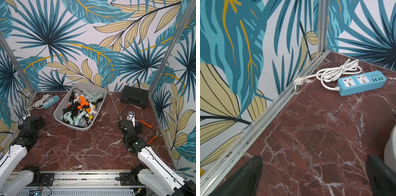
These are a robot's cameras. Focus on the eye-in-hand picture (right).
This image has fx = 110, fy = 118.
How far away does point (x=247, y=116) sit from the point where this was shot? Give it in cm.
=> approx. 35.8 cm
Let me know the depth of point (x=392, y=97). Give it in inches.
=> approx. 12.4 in
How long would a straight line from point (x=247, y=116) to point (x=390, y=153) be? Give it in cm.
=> approx. 36.6 cm
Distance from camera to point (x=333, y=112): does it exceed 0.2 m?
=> yes
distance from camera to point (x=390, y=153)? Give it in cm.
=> approx. 17.2 cm
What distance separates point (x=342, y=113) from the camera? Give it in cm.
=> approx. 30.6 cm
